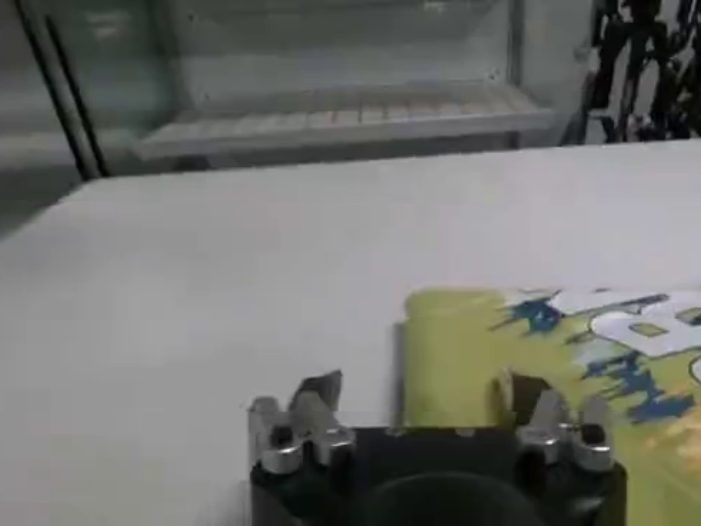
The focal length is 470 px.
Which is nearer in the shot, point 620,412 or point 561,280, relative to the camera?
point 620,412

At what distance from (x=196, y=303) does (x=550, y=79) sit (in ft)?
3.208

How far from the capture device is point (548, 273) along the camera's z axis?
13.06 inches

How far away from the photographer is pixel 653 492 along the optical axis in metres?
0.174

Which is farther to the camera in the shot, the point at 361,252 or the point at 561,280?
the point at 361,252

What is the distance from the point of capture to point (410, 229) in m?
0.416

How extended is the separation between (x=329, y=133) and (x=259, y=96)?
16.87 inches

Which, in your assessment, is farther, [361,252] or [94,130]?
[94,130]

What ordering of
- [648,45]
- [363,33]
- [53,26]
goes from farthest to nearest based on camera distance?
[363,33]
[648,45]
[53,26]

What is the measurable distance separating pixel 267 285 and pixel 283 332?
0.208 ft

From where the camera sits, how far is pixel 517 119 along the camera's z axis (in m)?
0.982

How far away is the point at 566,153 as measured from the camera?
56.0 centimetres

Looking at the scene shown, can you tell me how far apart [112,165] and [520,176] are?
0.832m

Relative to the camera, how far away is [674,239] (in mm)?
356

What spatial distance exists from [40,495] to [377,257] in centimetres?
24.8

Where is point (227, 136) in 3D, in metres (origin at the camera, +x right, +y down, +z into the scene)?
(-0.256, -0.266, 1.022)

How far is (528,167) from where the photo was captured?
0.527 meters

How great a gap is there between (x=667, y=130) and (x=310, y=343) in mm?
1126

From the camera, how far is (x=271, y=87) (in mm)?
1337

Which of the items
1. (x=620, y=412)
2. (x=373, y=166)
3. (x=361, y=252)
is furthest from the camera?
(x=373, y=166)

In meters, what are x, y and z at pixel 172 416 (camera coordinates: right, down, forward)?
(-0.092, 0.080, 0.252)

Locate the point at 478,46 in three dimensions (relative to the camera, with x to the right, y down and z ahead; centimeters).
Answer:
(35.5, -59.6, 127.4)

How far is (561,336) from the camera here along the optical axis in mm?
253
